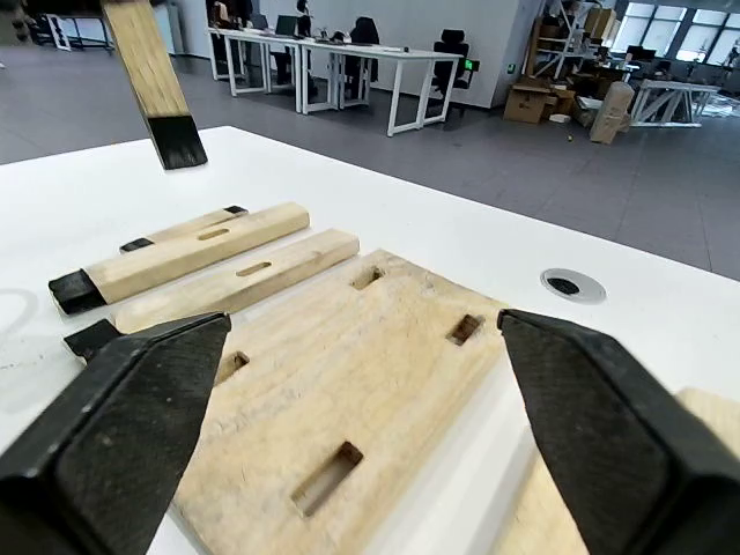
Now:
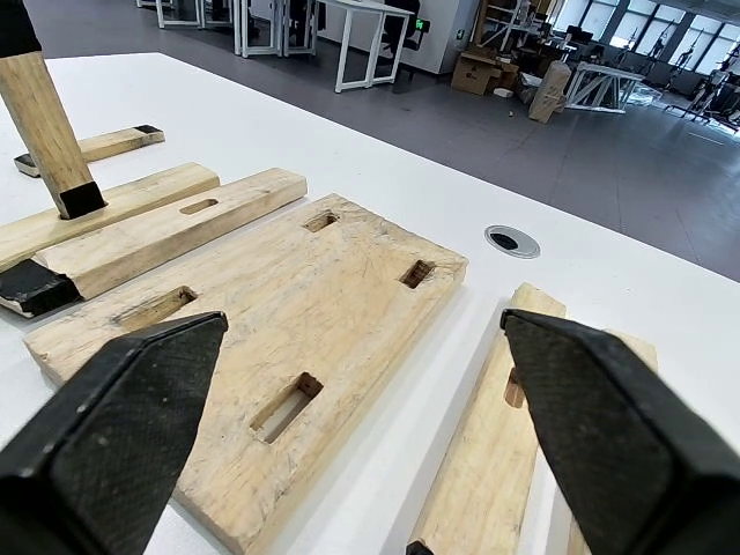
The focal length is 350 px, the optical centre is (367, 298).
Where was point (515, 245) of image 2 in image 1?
[576, 290]
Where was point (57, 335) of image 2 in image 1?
hidden
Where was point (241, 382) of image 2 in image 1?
[284, 450]
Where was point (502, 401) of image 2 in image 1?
hidden
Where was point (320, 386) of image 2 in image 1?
[362, 457]
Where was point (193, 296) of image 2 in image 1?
[246, 360]
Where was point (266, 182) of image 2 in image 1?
[320, 243]
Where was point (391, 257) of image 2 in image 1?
[437, 312]
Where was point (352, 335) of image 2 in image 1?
[394, 400]
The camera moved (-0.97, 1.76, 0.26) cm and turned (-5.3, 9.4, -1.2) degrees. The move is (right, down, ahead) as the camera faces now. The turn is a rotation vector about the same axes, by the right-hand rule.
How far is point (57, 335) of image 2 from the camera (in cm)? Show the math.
Same point in image 1: hidden, so can't triangulate
Depth by eye: about 16.4 cm
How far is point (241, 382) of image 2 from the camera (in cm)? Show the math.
Same point in image 1: (284, 450)
Lens distortion: small
With the camera's turn undone = (284, 450) rotated by (5.3, -9.4, 1.2) degrees = (222, 418)
Shift in y = 418 - 382 = 36 px
Pixels from centre = 418 - 298 = 120 px
Depth = (focal length * move down - pixels from centre * move ahead) / shift = (350 * 1.76 - 120 * 0.26) / 36 = (616 - 31.2) / 36 = 584.8 / 36 = 16.2 cm
